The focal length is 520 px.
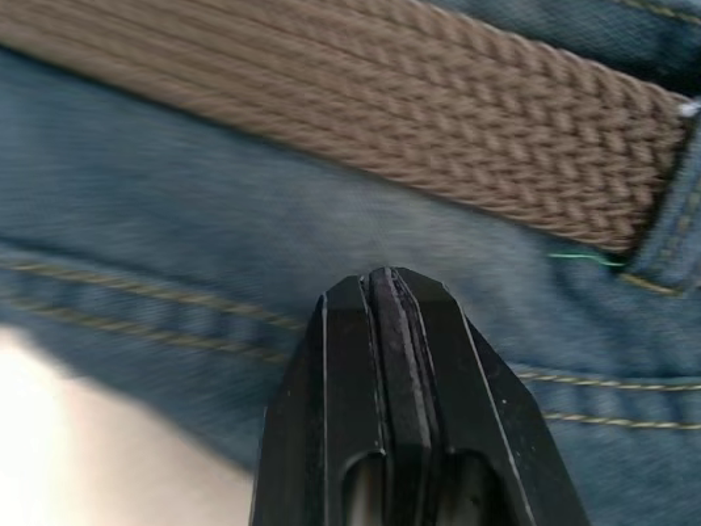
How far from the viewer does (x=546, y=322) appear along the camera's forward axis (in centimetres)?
10.0

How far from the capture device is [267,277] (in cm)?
9.7

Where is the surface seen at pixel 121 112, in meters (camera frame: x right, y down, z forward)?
(-0.044, -0.029, 0.095)

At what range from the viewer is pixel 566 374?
0.328 feet

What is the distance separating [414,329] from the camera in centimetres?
7.2

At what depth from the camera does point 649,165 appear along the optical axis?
0.294ft

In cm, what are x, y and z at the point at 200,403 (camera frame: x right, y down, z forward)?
(-2.8, 2.6, 9.7)

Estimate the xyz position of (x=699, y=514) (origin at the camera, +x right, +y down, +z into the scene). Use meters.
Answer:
(0.064, 0.046, 0.095)

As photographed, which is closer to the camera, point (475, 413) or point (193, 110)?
point (475, 413)

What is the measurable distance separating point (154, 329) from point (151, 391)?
1.2 cm

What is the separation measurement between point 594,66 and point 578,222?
28 millimetres

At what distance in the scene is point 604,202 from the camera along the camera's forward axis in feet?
0.304

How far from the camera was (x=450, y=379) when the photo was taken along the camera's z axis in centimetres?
6.5

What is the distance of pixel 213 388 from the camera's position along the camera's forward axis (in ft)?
0.315

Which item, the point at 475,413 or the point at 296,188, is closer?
the point at 475,413

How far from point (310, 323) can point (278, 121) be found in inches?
1.62

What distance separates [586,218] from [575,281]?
0.043ft

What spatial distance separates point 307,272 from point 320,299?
0.020 meters

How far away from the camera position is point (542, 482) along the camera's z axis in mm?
56
